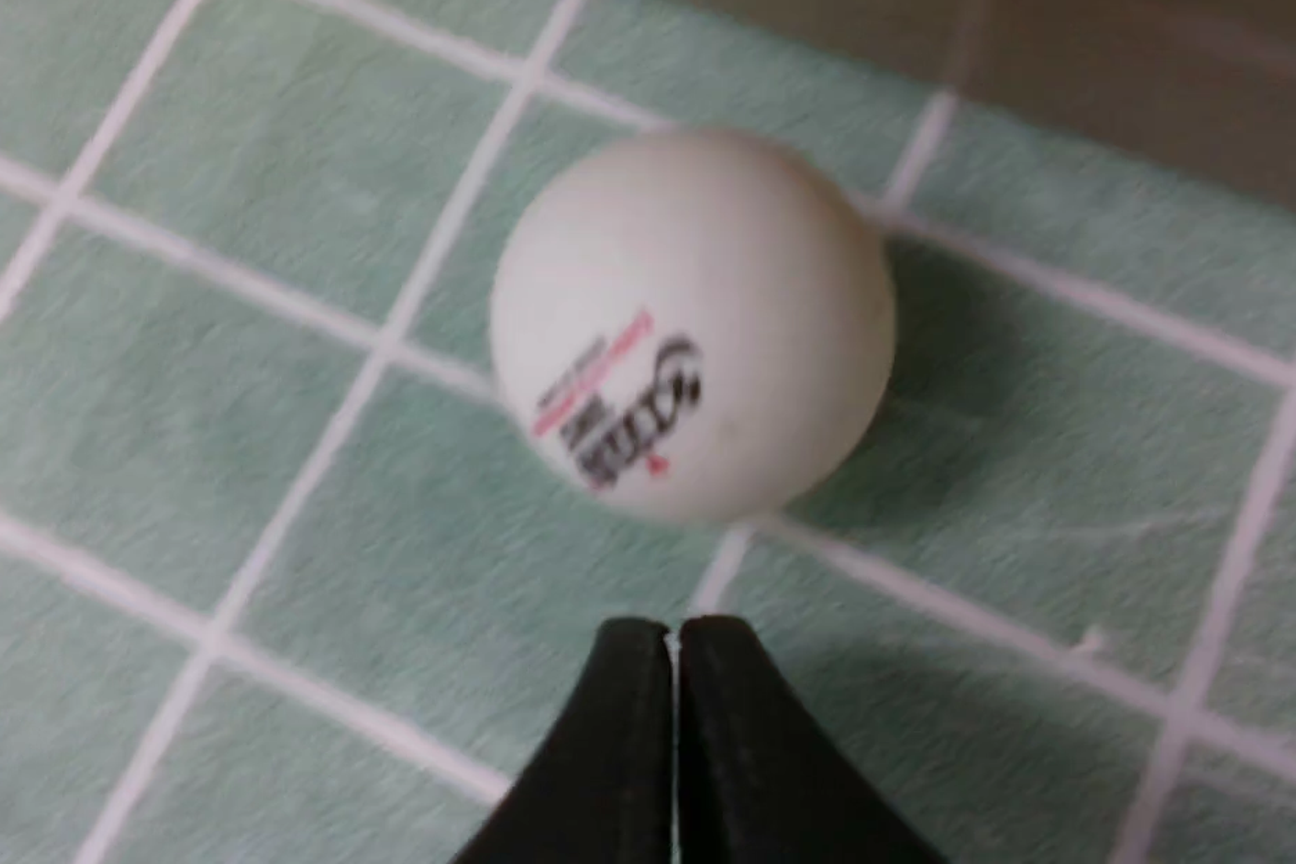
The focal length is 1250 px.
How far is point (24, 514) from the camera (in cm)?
14.9
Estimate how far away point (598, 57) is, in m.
0.162
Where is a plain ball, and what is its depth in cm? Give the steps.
Position in the image: (690, 294)
Edge pixels: (490, 326), (895, 326)
Size in pixels = 895 - 490 = 405 px
True size: about 3.9 cm
Depth = focal length * true size / size in pixels = 1250 * 3.9 / 405 = 12.0 cm
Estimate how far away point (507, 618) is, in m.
0.140
